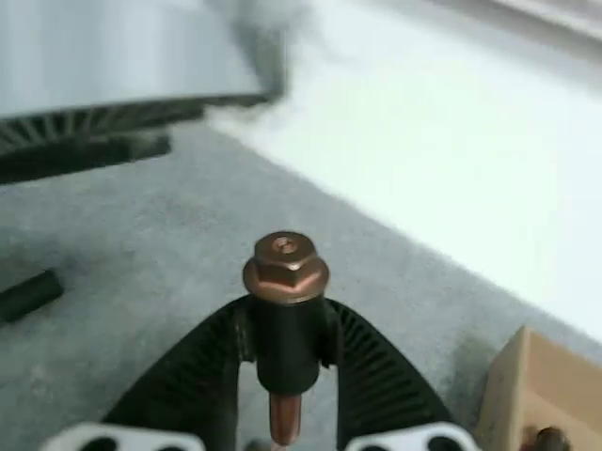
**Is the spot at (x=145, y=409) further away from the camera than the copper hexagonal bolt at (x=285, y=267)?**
No.

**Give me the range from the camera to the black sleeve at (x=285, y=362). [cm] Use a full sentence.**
The black sleeve at (x=285, y=362) has a depth from the camera of 11.6 cm.

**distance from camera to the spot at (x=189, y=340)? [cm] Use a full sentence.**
The distance from the camera to the spot at (x=189, y=340) is 10.1 cm.

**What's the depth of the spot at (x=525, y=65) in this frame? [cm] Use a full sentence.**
From the viewpoint of this photo, the spot at (x=525, y=65) is 37.7 cm away.

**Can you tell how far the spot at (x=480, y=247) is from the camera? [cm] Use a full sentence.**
The camera sees the spot at (x=480, y=247) at a depth of 44.3 cm.

